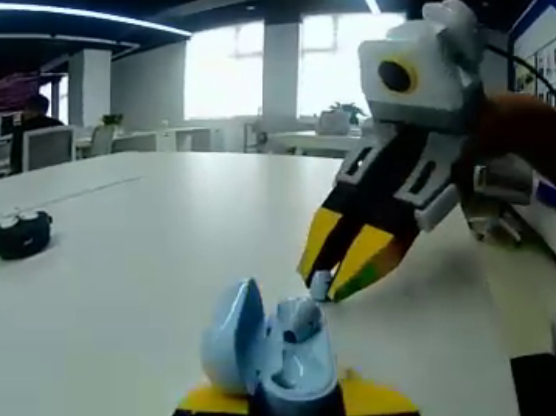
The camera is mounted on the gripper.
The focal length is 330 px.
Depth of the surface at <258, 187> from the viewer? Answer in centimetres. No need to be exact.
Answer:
~51 cm
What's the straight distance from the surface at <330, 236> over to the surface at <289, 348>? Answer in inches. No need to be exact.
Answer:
~4 in
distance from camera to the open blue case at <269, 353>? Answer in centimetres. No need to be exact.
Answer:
~9 cm
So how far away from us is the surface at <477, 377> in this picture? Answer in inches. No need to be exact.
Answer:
~5 in
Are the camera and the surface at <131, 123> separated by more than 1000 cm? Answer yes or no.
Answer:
no
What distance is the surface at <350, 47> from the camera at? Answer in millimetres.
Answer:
~4477 mm
